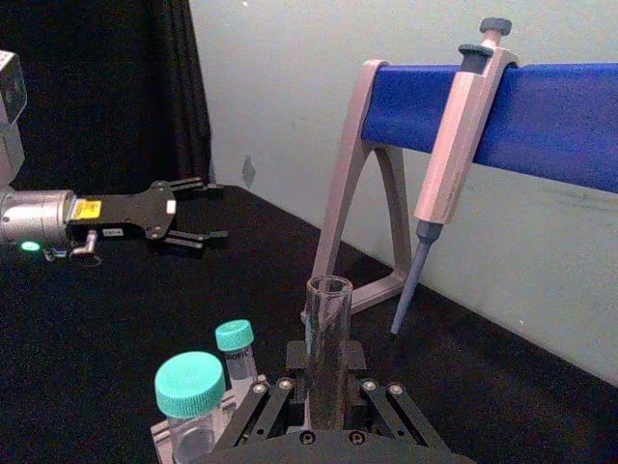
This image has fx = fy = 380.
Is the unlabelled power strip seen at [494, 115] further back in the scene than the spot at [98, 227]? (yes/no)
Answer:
no unlabelled power strip in this image
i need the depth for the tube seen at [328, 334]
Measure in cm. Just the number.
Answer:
13.9
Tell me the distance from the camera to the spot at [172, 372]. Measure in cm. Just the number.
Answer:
19.1
